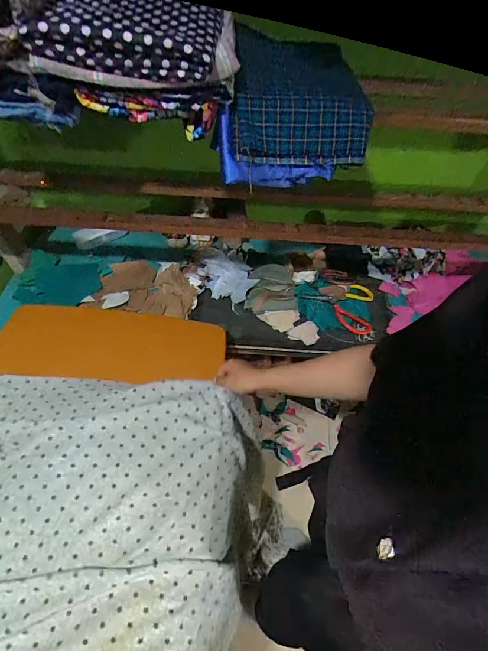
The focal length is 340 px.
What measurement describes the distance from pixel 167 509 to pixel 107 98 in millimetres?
595

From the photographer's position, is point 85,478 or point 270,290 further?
point 270,290

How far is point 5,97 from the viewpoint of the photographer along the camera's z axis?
46.0 cm

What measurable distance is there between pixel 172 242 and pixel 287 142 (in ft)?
1.887

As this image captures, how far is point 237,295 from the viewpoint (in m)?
0.896

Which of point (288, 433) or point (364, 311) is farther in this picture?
point (288, 433)

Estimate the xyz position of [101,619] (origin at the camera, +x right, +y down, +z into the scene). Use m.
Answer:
(-0.180, 0.372, 0.426)

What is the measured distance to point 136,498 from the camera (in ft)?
1.645

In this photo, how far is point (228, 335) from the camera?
0.835 meters

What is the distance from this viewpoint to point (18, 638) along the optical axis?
41.3 centimetres

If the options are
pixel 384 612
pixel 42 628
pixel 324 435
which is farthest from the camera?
pixel 324 435

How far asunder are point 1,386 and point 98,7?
1.991 ft

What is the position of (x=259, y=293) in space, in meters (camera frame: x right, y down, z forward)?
(0.039, -0.084, 0.876)

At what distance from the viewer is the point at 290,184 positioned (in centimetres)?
59.0

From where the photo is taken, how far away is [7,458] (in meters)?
0.525

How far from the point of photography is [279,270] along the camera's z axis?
916mm

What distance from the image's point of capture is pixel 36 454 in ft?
1.709

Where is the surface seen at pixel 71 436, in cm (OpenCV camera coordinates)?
(-27.6, 17.7, 53.7)

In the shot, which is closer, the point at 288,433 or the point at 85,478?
the point at 85,478

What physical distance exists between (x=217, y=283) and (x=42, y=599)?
2.298 ft

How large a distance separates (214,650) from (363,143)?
31.90 inches

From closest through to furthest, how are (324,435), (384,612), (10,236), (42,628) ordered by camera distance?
(384,612)
(42,628)
(10,236)
(324,435)

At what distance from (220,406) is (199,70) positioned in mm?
505
